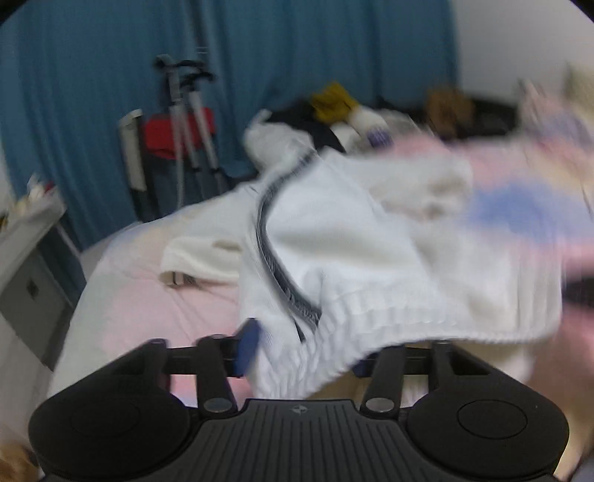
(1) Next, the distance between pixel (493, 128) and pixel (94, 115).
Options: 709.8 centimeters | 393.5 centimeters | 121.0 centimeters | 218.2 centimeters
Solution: 218.2 centimeters
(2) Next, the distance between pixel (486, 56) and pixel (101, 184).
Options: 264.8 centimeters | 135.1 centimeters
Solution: 264.8 centimeters
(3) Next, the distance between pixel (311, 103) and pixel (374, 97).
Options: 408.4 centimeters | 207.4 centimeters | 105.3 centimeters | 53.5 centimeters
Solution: 53.5 centimeters
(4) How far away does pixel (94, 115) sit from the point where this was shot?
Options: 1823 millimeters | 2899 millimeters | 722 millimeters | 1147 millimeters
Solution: 1147 millimeters
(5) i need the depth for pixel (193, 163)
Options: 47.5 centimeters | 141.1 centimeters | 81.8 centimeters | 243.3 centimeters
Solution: 141.1 centimeters
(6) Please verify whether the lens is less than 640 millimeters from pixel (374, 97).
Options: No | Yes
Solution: No
